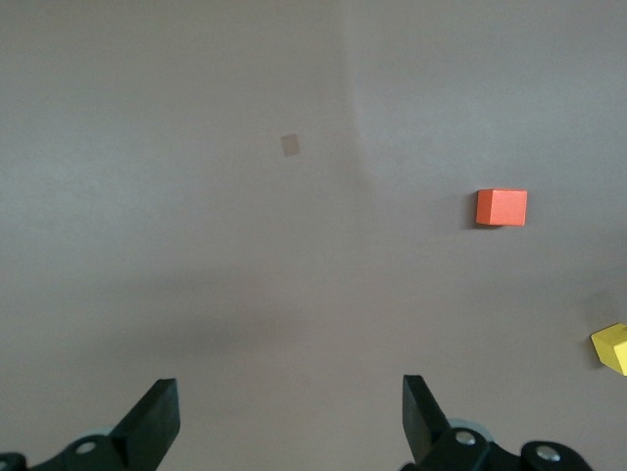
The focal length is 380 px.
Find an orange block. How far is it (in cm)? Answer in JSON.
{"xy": [502, 206], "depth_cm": 51.6}
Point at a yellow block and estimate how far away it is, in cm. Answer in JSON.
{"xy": [612, 345], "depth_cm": 54.5}
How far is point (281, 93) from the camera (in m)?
0.544
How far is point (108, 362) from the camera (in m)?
0.589
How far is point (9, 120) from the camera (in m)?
0.549
